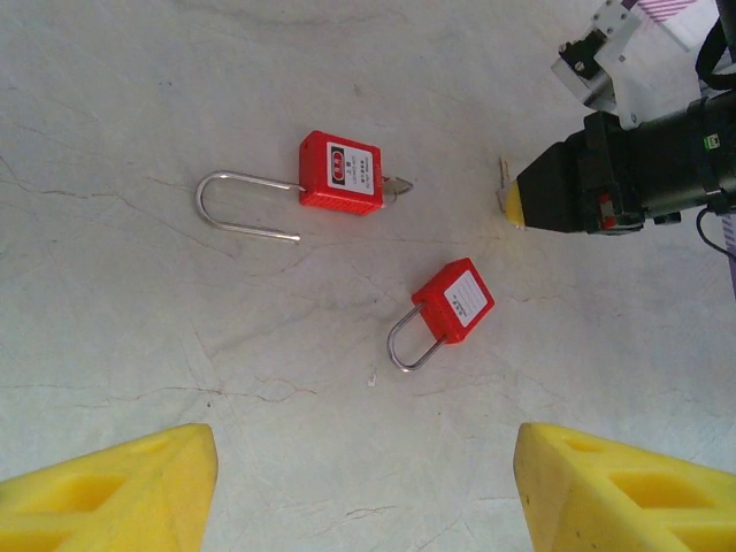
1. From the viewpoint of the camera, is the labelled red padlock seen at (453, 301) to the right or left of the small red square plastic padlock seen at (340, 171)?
right
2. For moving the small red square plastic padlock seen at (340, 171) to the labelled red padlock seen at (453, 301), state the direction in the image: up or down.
down
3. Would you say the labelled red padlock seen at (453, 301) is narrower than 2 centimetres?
no
